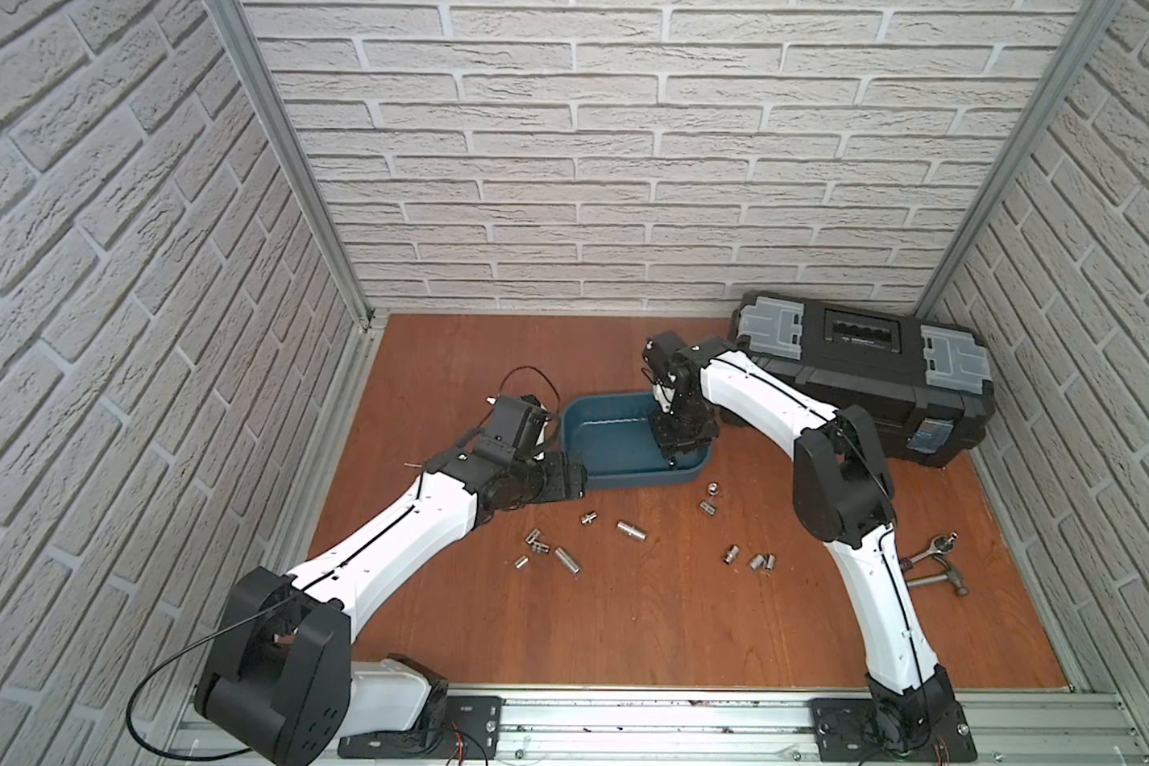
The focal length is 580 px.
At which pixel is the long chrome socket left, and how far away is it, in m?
(564, 556), 0.892 m
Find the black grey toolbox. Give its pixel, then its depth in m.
(910, 370), 0.912 m
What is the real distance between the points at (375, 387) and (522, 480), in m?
0.541
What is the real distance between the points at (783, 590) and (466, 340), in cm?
75.2
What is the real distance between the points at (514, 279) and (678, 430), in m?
0.520
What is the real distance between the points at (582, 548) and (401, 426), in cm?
40.9
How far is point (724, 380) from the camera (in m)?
0.720
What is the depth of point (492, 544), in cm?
91.5
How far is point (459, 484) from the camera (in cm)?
58.8
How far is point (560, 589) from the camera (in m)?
0.875
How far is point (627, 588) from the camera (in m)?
0.876
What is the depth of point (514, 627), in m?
0.842
